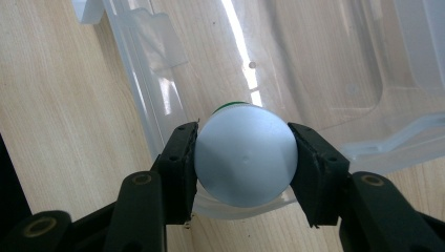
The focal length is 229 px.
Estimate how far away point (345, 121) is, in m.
0.203
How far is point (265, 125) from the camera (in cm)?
8.6
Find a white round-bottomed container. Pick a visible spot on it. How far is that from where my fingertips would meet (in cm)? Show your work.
Where the fingertips would meet: at (240, 139), depth ≈ 11.2 cm
White round-bottomed container: at (243, 155), depth ≈ 8.5 cm
Ahead = object depth - fingertip depth = 8.5 - 11.2 = -2.7 cm
Right of the fingertips ≈ -0.1 cm
Down from the fingertips ≈ 0.4 cm
Total distance = √(ahead² + right² + down²) = √((-2.7)² + (-0.1)² + 0.4²) = 2.7 cm
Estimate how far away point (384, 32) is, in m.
0.201
